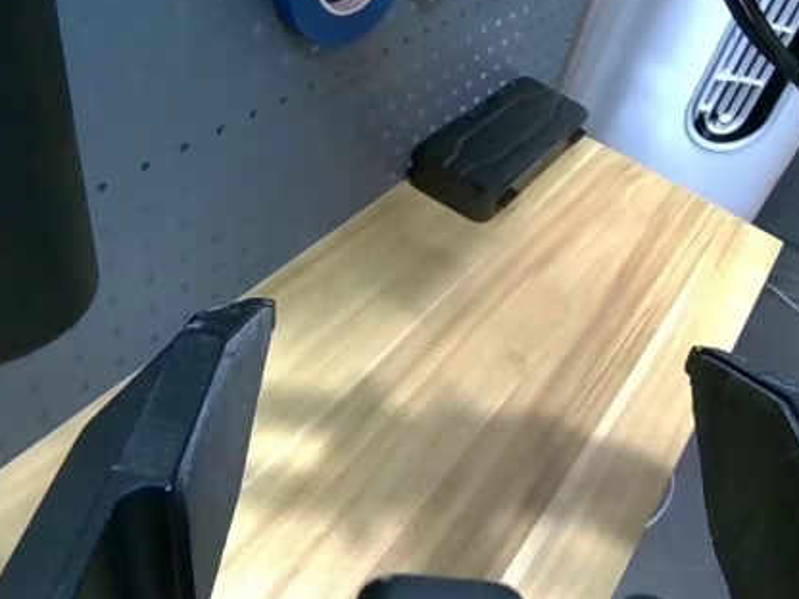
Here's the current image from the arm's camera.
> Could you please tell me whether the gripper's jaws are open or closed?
Open, with nothing between them
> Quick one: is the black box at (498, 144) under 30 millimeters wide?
No
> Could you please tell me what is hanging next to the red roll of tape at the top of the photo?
The roll of tape at the top is actually blue, not red.
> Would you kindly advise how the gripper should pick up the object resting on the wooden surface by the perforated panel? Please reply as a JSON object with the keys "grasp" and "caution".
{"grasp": "Close the jaws across its narrower sides, near the middle of its length", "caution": "Avoid bumping the perforated panel right beside it"}
